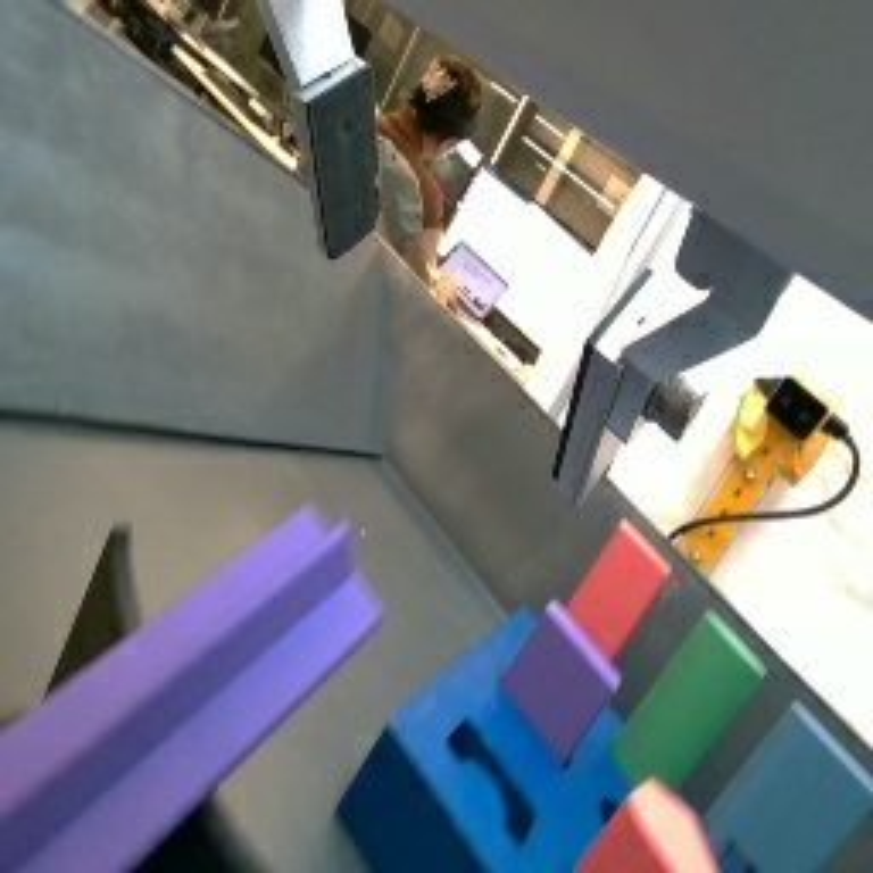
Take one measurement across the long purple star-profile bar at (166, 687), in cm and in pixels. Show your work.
True span ≈ 4.4 cm
Edge pixels: (124, 637), (231, 766)
Span in the image = √((231 − 124)² + (766 − 637)²) = 168 px
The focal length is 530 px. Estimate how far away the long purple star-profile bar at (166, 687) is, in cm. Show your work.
Distance from the camera = focal length × true span / span in the image = 530 × 4.4 / 168 = 13.9 cm
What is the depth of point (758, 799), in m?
0.333
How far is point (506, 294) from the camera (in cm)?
250.5
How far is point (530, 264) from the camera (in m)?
2.481
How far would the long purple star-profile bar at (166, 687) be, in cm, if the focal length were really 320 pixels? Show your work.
Distance from the camera = focal length × true span / span in the image = 320 × 4.4 / 168 = 8.4 cm
